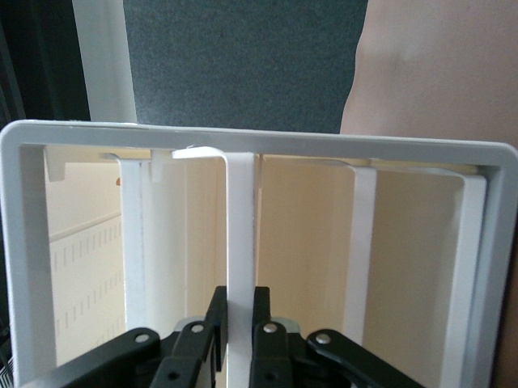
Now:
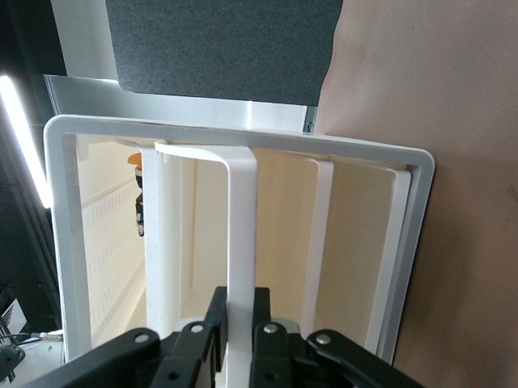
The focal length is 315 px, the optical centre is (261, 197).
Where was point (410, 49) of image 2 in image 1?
[467, 31]
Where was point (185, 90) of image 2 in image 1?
hidden
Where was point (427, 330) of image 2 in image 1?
out of view
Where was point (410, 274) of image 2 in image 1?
[503, 322]
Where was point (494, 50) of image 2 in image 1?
out of view
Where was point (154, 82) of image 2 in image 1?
[171, 124]
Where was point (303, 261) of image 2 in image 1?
[347, 302]
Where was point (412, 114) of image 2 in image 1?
[479, 106]
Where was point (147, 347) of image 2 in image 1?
on the gripper
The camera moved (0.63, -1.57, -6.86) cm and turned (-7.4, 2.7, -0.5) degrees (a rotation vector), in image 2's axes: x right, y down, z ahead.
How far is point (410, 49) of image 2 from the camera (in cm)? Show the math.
Same point in image 1: (467, 31)
Lens distortion: small
Corrected for the turn = (467, 31) rotated by (7.4, -2.7, 0.5) degrees = (463, -17)
Shift in y = -17 - 49 = -66 px
Pixels from centre = -17 - 197 = -214 px
Depth = (focal length · move down - pixels from centre · move ahead) / shift = (315 · (-1.57) - (-214) · (-6.86)) / (-66) = (-494.55 - 1468.04) / (-66) = -1962.59 / (-66) = 29.7 cm
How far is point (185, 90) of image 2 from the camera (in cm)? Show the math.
Same point in image 1: hidden, so can't triangulate
Depth by eye ≈ 274.8 cm
